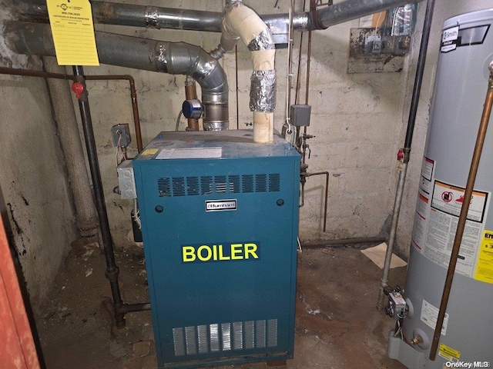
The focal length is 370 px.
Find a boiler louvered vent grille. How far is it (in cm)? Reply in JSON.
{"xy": [219, 185], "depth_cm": 147.2}
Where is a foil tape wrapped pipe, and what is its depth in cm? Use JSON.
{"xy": [263, 91], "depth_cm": 156.6}
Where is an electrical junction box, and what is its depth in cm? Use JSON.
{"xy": [126, 180], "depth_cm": 146.8}
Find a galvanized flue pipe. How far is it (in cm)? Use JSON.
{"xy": [140, 60], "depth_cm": 199.2}
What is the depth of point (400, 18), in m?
2.29
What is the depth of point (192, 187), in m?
1.47
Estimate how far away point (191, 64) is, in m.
2.01
